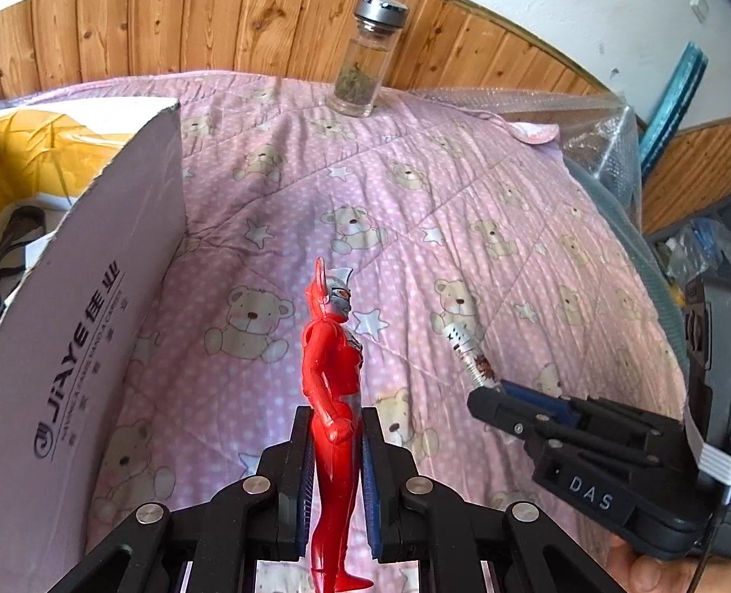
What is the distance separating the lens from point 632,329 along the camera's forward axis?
0.400m

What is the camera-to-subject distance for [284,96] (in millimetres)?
443

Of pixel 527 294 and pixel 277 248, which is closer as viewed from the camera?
pixel 277 248

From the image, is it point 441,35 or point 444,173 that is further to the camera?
point 441,35

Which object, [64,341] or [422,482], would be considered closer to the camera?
[422,482]

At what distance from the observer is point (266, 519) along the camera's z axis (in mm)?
66

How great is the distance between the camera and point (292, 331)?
0.795 ft

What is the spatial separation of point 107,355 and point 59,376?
4.7 centimetres

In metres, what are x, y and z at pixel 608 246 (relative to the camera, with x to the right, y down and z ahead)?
(0.433, -0.098, 0.511)

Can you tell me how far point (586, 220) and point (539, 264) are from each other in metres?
0.257

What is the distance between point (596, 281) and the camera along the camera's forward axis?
0.429m

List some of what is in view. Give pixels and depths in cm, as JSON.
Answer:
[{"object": "jar", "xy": [363, 60], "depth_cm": 40.0}, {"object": "bed", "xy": [480, 224], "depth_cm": 39.1}, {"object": "box", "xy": [71, 349], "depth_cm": 11.5}]

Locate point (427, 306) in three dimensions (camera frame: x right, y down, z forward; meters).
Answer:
(0.053, 0.008, 0.293)

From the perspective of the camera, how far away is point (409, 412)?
232 millimetres

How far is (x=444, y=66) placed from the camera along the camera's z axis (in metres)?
0.550

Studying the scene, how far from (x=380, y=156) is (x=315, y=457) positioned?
0.385 meters

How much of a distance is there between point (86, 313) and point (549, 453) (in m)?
0.212

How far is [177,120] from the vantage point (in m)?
0.175
